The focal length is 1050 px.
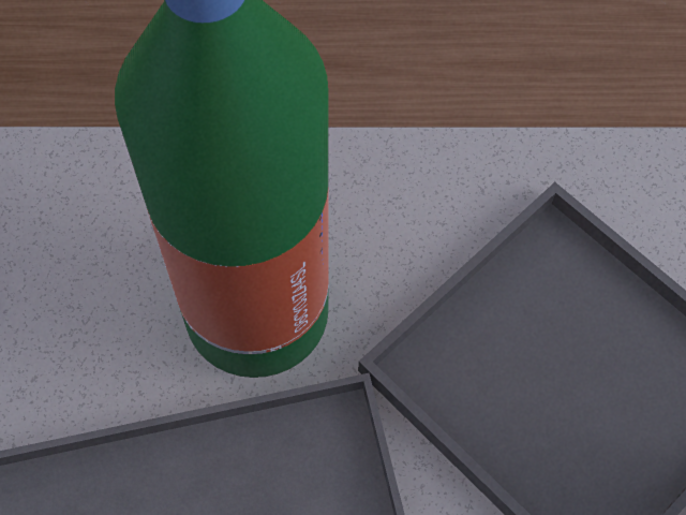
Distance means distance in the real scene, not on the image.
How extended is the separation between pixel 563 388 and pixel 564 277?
7.2cm

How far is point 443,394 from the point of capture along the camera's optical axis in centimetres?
61.8

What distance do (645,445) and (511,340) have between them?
0.316 ft

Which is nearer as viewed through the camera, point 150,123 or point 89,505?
point 150,123

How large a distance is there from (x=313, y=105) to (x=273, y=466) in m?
0.253

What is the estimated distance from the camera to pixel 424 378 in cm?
62.2

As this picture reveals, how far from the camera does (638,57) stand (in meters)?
1.530

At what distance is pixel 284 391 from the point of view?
603 millimetres

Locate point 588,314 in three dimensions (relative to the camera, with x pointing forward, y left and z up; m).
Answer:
(0.640, -0.149, -0.035)

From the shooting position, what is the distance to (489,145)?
0.695 meters

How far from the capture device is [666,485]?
596 mm

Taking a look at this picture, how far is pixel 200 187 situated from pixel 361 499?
0.247 metres

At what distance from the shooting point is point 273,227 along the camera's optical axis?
0.460 metres

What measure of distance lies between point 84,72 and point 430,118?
1.640 ft

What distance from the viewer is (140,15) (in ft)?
5.095

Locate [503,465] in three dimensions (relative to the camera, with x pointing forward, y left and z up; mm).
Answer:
(600, -91, -118)

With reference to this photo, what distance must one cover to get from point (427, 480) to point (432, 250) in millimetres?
145

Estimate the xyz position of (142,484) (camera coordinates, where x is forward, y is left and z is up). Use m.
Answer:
(0.592, 0.113, -0.128)

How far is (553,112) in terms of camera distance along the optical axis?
1488 millimetres
